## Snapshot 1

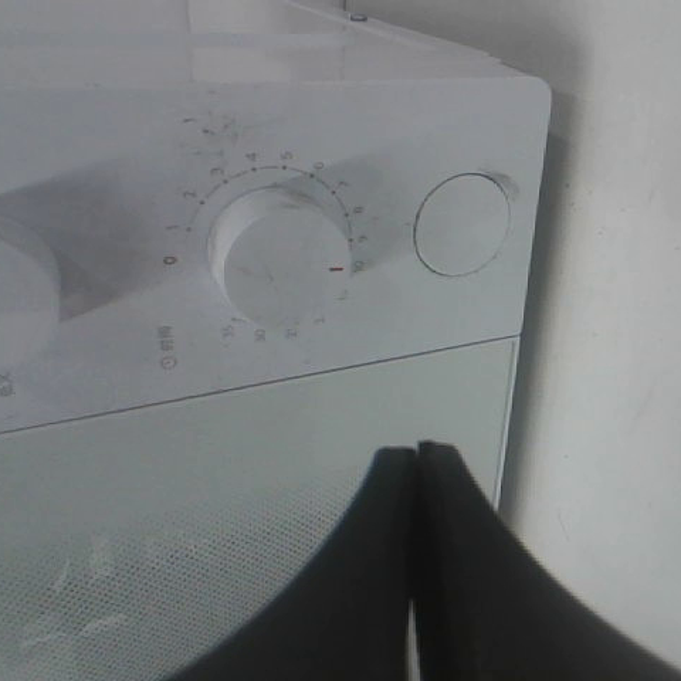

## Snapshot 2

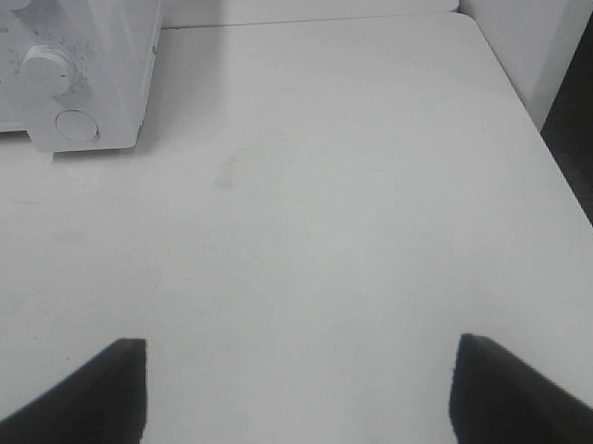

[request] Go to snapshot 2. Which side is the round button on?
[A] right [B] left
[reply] B
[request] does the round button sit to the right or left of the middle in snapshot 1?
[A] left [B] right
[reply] B
